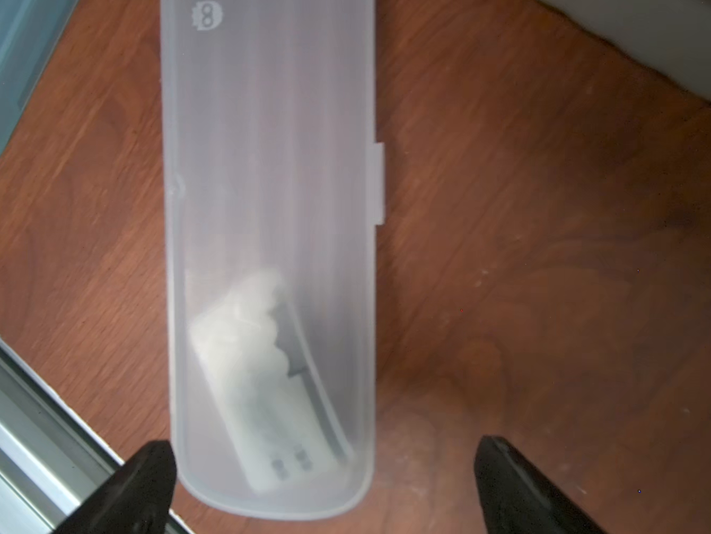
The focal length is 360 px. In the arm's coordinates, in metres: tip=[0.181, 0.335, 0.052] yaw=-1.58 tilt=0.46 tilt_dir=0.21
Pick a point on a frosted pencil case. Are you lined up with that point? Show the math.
Frosted pencil case: pixel (270, 222)
Spot straight below the gripper: (341, 415)
Gap right in the image ≈ -0.025 m
Gap up in the image ≈ 0.063 m
Image right, in the arm's axes = (cos(yaw), sin(yaw)) = (cos(-1.58), sin(-1.58)) = (-0.009, -1.000)
Image up, in the arm's axes = (-sin(yaw), cos(yaw)) = (1.000, -0.009)
Move = gap right · image right + gap up · image up = -0.025 · (-0.009, -1.000) + 0.063 · (1.000, -0.009) = (0.063, 0.024) m
Goal = tip + move = (0.181, 0.335) + (0.063, 0.024) = (0.244, 0.359) m
Distance to move = √(0.063² + 0.024²) = 0.067 m
Lined up (within 0.02 m)? 0.067 ≥ 0.02, so no
